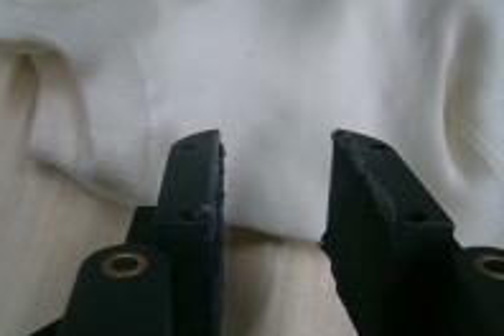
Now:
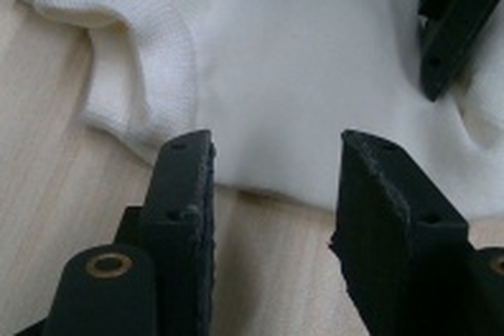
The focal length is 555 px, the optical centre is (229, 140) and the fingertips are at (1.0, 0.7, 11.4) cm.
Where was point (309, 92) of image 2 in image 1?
[270, 116]
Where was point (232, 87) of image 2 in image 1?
[186, 115]
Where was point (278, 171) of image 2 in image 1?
[241, 205]
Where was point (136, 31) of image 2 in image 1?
[75, 61]
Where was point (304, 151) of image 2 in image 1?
[266, 181]
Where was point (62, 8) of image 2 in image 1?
out of view
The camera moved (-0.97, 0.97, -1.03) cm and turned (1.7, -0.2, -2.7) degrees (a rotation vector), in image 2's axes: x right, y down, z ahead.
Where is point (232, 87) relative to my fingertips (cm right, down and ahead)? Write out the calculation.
Same point in image 1: (186, 115)
Lens distortion: small
Corrected for the turn = (186, 115) rotated by (-1.7, 0.2, 2.7) degrees = (189, 130)
Shift in x = 189 − 232 = -43 px
Pixels from centre = 189 − 229 = -40 px
Depth = (focal length × move right − pixels from centre × move ahead) / shift = (555 × (-0.97) − (-40) × (-1.03)) / (-43) = (-538.35 − 41.2) / (-43) = -579.55 / (-43) = 13.5 cm
Right of the camera = (x − centre x) × depth / focal length = (232 − 229) × 13.5 / 555 = 0.1 cm
Down from the camera = (y − centre y) × depth / focal length = (87 − 140) × 13.5 / 555 = -1.3 cm
Offset = (right, down, depth) − fingertips = (0.1, -1.3, 13.5) − (1.0, 0.7, 11.4) = (-0.9, -2.0, 2.1) cm
Between the fingers? no
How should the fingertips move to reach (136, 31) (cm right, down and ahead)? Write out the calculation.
Same point in image 1: (75, 61)
Lens distortion: small
Corrected for the turn = (75, 61) rotated by (-1.7, 0.2, 2.7) degrees = (81, 71)
Shift in x = 81 − 136 = -55 px
Pixels from centre = 81 − 229 = -148 px
Depth = (focal length × move right − pixels from centre × move ahead) / shift = (555 × (-0.97) − (-148) × (-1.03)) / (-55) = (-538.35 − 152.44) / (-55) = -690.79 / (-55) = 12.6 cm
Right of the camera = (x − centre x) × depth / focal length = (136 − 229) × 12.6 / 555 = -2.1 cm
Down from the camera = (y − centre y) × depth / focal length = (31 − 140) × 12.6 / 555 = -2.5 cm
Offset = (right, down, depth) − fingertips = (-2.1, -2.5, 12.6) − (1.0, 0.7, 11.4) = (-3.1, -3.2, 1.2) cm
Between the fingers? no
